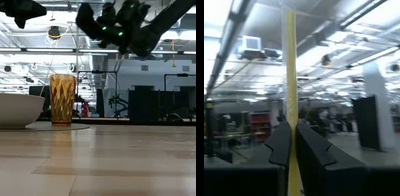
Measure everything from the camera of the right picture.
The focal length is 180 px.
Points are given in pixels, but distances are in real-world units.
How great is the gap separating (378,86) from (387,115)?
2.440ft

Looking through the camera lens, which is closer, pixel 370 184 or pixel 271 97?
pixel 370 184

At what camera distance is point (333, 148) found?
0.074 metres

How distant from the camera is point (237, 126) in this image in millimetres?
4631

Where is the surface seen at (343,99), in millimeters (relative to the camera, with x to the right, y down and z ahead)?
(1197, 56, 5573)

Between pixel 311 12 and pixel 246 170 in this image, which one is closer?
pixel 246 170

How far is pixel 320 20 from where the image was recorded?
3475 mm

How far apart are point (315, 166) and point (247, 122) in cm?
492.9

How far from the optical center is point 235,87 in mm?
4743

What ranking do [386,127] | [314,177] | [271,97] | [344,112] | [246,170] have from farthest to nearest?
[344,112]
[271,97]
[386,127]
[314,177]
[246,170]

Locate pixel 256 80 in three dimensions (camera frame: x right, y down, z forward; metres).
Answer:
(-1.295, -0.489, 4.937)

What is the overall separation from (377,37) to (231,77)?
375.2cm

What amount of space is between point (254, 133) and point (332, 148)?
490.7 centimetres

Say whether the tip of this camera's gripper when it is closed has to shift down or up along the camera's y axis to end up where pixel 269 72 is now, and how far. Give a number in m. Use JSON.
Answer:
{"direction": "up", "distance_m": 0.746}

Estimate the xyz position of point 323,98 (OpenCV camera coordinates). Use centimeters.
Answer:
(60.7, 2.3, 541.1)

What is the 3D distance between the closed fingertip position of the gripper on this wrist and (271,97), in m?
5.003

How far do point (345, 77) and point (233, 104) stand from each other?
3427 millimetres

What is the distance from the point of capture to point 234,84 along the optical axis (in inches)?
186.78

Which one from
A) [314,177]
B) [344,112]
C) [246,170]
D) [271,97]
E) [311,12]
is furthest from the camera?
[344,112]

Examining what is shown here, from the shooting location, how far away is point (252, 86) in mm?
4897

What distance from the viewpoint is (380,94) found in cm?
476.4

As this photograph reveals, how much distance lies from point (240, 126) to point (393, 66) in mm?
4358

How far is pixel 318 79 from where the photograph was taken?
5463mm

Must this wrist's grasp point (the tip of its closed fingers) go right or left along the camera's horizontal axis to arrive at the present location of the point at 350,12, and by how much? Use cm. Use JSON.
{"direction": "right", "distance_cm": 89.7}

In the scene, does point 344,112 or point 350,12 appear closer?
point 350,12

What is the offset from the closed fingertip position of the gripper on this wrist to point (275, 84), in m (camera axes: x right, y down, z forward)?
(-0.783, -0.406, 5.001)

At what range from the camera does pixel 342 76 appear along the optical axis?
18.530 ft
